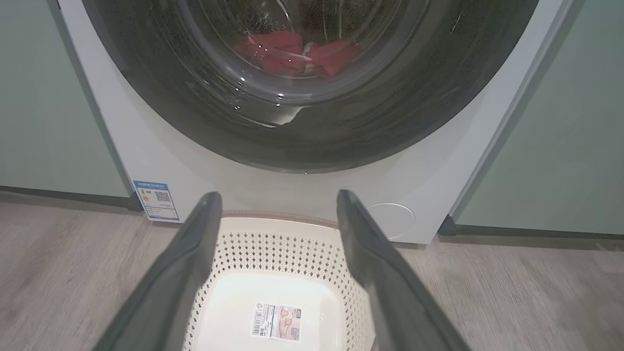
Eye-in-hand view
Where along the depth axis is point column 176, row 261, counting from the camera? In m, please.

Point column 176, row 261 sits about 0.077 m away.

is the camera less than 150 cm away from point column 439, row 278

Yes.

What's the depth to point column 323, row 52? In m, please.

Point column 323, row 52 sits about 0.484 m away.

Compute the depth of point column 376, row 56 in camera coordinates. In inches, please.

Estimated at 16.8 in.

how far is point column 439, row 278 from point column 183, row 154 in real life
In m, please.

About 0.582 m, straight-line.

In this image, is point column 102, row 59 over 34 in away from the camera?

No.

